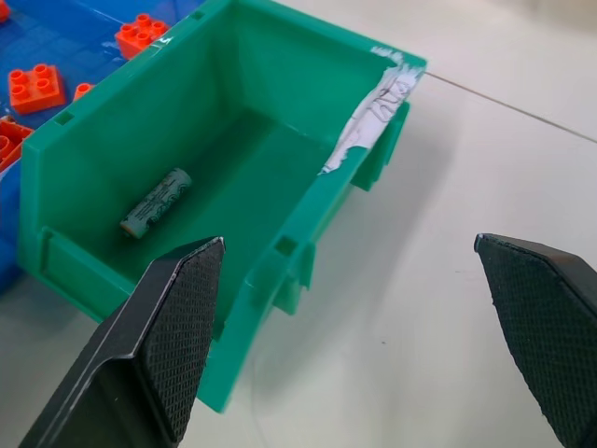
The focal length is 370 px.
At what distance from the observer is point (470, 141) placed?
10.70 inches

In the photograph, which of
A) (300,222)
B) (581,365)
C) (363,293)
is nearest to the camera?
(581,365)

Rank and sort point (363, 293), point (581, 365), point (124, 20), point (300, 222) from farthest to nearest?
point (124, 20) > point (363, 293) > point (300, 222) > point (581, 365)

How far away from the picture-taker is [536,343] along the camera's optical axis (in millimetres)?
75

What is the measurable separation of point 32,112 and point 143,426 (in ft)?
0.868

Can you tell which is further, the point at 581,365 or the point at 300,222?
the point at 300,222

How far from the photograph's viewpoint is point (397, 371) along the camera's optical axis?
0.187 m

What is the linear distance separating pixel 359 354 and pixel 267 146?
0.151 m

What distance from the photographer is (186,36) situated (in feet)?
0.673

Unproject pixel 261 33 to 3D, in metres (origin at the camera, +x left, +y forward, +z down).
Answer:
(0.020, 0.224, -0.117)

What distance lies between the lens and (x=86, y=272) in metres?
0.149

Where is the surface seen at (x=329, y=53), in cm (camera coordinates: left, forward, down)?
(-2.1, 21.5, -9.9)

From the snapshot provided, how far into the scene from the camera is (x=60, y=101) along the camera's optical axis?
0.250 meters

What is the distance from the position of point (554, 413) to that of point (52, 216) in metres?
0.198

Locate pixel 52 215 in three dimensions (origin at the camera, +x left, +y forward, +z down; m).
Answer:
(0.114, 0.172, -0.004)

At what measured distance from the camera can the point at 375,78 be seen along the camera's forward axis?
21.3cm

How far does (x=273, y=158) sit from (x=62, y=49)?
0.616 ft

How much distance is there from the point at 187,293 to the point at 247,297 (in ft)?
0.221

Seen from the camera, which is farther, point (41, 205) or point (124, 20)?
point (124, 20)

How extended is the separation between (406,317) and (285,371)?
71 mm

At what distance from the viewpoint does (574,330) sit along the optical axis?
0.064 meters

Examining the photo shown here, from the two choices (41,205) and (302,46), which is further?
(302,46)

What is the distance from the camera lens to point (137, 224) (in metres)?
0.211
